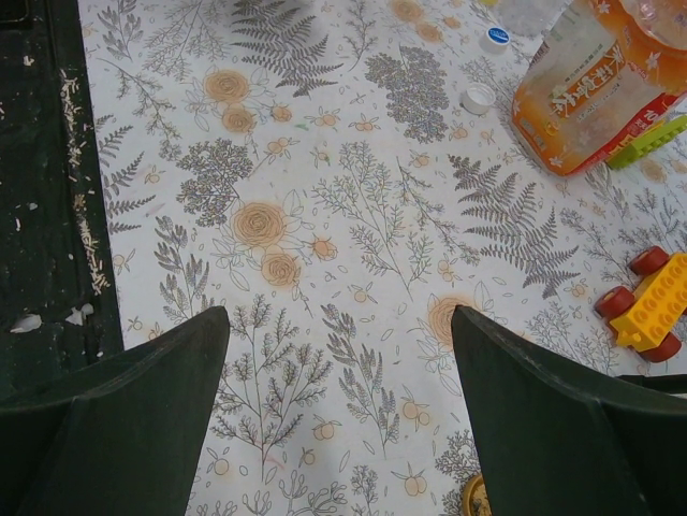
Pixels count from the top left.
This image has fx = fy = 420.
From the lens, the surface at (23, 56) is about 36.5cm away.
From the lens, the surface at (527, 435) is about 9.0cm away.
From the lens, the surface at (623, 67) is about 32.0cm away.
From the lens, the surface at (386, 139) is about 39.3cm away.
From the lens, the surface at (483, 261) is about 35.6cm away.
From the lens, the surface at (261, 297) is about 30.9cm away.
